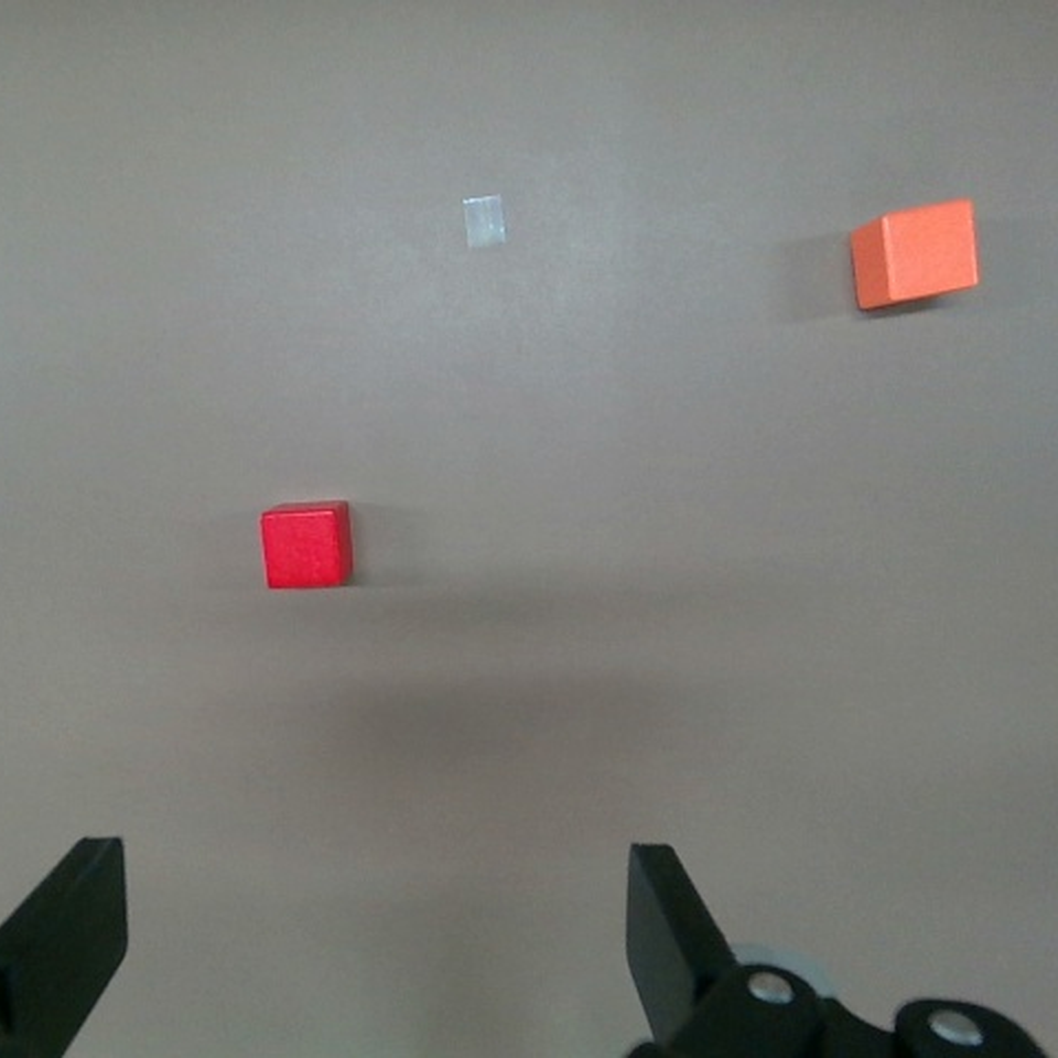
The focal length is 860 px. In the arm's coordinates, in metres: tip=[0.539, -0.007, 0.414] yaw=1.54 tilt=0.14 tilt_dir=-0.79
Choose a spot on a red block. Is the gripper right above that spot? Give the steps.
Red block: pixel (307, 545)
Going straight down, the gripper lands at: (477, 514)
Gap right in the image ≈ -0.105 m
Gap up in the image ≈ -0.012 m
Image right, in the arm's axes = (cos(yaw), sin(yaw)) = (cos(1.54), sin(1.54)) = (0.031, 1.000)
Image up, in the arm's axes = (-sin(yaw), cos(yaw)) = (-1.000, 0.031)
Move = gap right × image right + gap up × image up = -0.105 × (0.031, 1.000) + (-0.012) × (-1.000, 0.031) = (0.009, -0.105) m
Target = tip + move = (0.539, -0.007) + (0.009, -0.105) = (0.548, -0.112) m
Distance to move = √(0.009² + (-0.105)²) = 0.105 m
Lined up (within 0.02 m)? 0.105 ≥ 0.02, so no
